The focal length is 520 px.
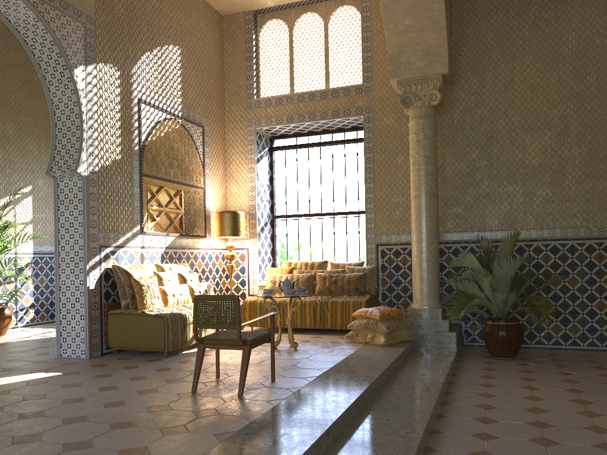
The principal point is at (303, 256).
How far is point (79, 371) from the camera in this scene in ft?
26.0

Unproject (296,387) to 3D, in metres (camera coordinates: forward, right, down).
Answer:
(6.62, -0.09, 1.65)

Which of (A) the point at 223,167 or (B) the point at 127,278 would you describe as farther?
(A) the point at 223,167

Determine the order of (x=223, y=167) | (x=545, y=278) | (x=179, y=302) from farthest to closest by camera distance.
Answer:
1. (x=223, y=167)
2. (x=545, y=278)
3. (x=179, y=302)

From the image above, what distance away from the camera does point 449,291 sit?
1169 cm

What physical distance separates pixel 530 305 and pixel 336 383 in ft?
14.3

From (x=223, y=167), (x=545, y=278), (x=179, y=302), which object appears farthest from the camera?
(x=223, y=167)

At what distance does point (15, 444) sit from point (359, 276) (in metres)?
8.03

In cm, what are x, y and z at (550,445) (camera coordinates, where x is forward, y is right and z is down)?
(545, 257, 196)

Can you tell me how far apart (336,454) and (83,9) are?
27.5 ft

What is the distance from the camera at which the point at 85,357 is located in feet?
29.1

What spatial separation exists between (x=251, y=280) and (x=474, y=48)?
7478mm

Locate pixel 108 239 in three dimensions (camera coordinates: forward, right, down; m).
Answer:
(9.41, -3.50, -0.32)

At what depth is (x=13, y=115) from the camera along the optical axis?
13538 millimetres

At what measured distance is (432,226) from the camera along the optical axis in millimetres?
10968

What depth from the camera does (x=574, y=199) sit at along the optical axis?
10832mm

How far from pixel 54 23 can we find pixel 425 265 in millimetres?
8016

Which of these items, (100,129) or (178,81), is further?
(178,81)

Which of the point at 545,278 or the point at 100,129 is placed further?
the point at 545,278

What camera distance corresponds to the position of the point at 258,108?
13285mm

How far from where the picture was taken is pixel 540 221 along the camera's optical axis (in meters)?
11.1

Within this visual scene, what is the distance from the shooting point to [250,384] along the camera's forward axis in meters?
6.84

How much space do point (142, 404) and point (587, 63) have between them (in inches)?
418
